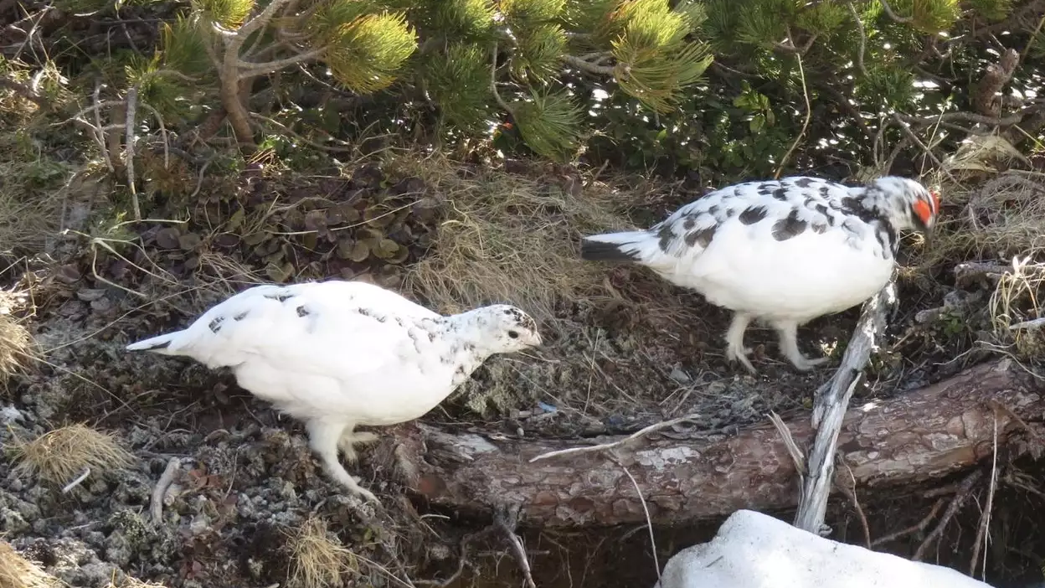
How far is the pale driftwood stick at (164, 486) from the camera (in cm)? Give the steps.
Endpoints: (176, 456), (153, 524)
Actual span ≈ 15.2 cm
Span in pixels = √((176 − 153)² + (524 − 456)²) = 72 px
Focal length ≈ 1180 px
Depth = focal length × actual span / span in pixels = 1180 × 15.2 / 72 = 249.1 cm
